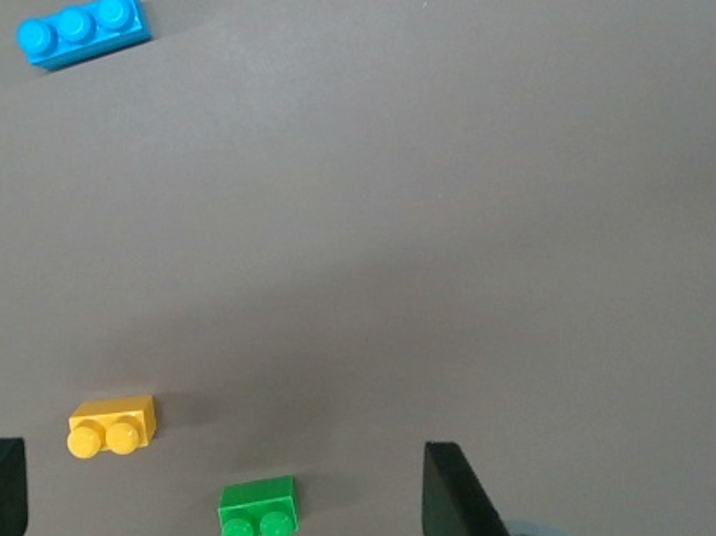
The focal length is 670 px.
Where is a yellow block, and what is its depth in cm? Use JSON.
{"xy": [111, 429], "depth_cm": 53.0}
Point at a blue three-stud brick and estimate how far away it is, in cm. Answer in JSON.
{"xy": [84, 30], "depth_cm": 51.8}
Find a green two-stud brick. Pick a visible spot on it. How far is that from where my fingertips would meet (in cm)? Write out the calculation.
Where the fingertips would meet: at (228, 456), depth ~ 16.4 cm
Green two-stud brick: at (260, 512), depth ~ 54.6 cm
Forward = object depth - fingertip depth = 54.6 - 16.4 = 38.2 cm
Right of the fingertips ~ 0.2 cm
Down from the fingertips ~ 19.1 cm
Total distance = sqrt(forward**2 + right**2 + down**2) = sqrt(38.2**2 + 0.2**2 + 19.1**2) = 42.7 cm
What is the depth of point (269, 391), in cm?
58.0
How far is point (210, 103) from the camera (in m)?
0.563
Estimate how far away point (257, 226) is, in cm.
57.0
